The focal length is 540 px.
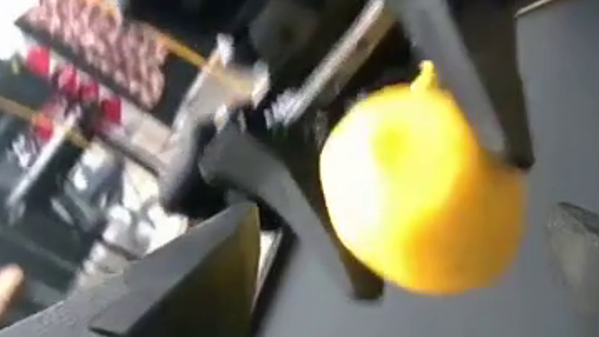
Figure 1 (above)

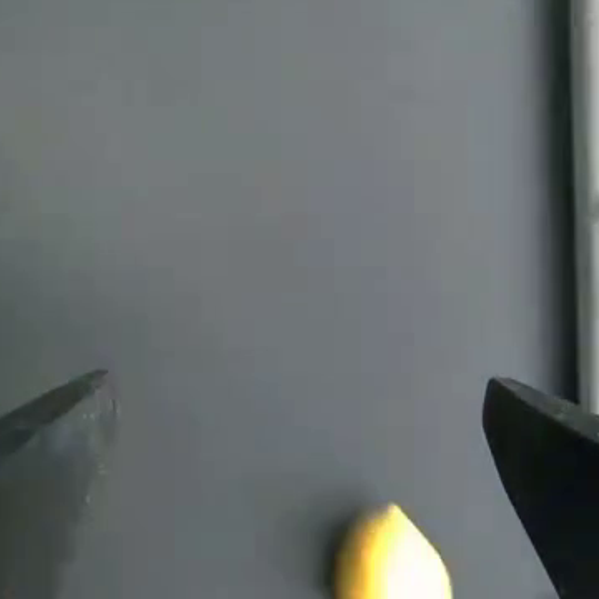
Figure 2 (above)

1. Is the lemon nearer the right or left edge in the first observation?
right
